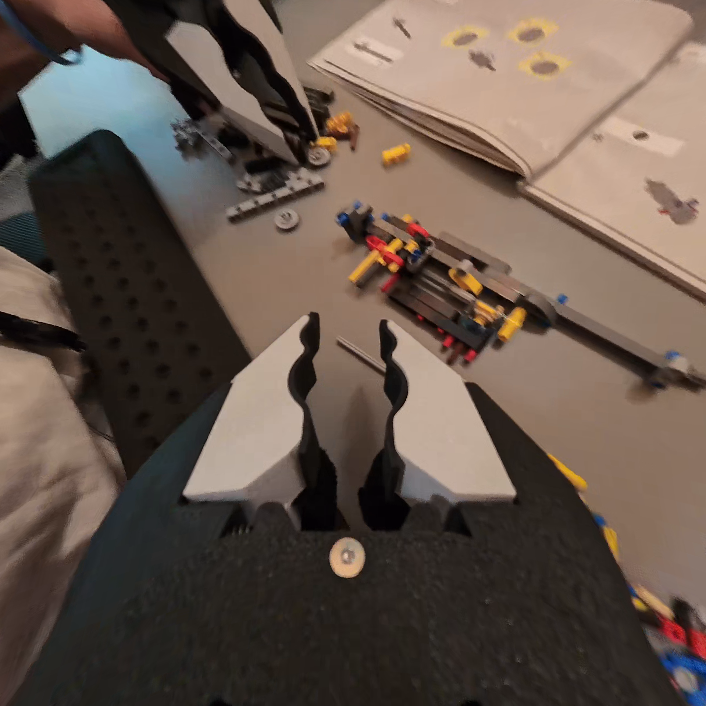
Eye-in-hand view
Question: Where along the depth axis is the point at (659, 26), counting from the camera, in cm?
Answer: 23 centimetres.

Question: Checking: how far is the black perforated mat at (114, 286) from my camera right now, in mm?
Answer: 226 millimetres.

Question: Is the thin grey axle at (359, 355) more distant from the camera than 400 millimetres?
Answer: No.

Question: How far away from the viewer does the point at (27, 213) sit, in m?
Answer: 0.33 metres.

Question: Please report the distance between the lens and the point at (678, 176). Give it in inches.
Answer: 8 inches.

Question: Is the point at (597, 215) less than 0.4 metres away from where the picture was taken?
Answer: Yes.

